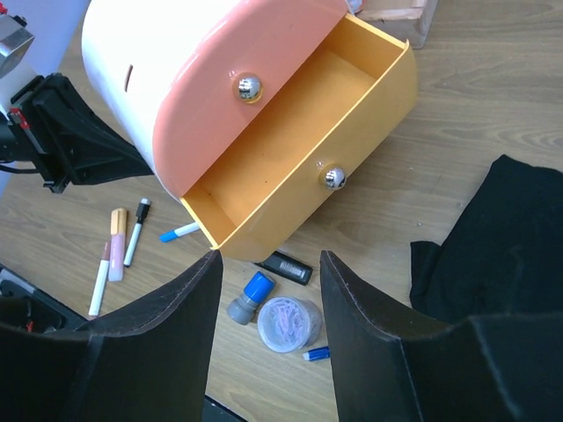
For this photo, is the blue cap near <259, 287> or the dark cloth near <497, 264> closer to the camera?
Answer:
the dark cloth
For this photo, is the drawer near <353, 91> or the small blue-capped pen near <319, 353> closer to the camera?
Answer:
the drawer
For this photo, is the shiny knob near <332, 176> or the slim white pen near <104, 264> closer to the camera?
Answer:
the shiny knob
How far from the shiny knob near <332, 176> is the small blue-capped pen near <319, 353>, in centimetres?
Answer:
21.2 cm
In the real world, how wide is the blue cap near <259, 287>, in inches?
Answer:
1.1 in
